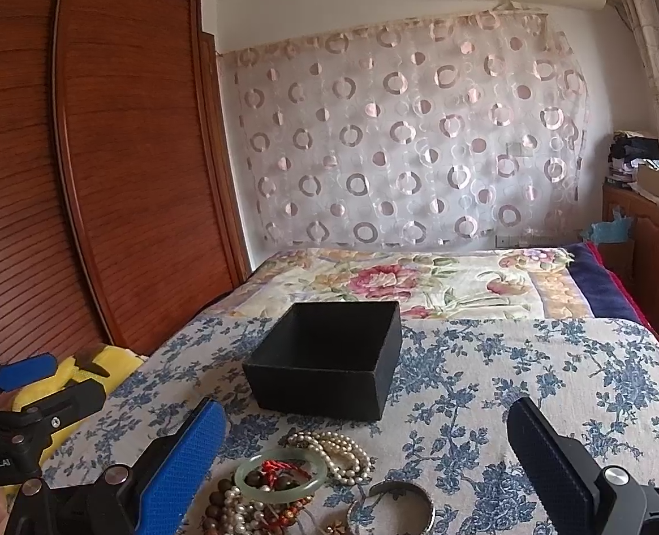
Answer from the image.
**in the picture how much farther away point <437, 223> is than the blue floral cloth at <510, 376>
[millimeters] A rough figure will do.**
1842 mm

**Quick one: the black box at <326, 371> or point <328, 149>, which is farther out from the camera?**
point <328, 149>

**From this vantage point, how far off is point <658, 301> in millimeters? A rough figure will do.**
1087 mm

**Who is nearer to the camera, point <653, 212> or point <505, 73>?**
point <653, 212>

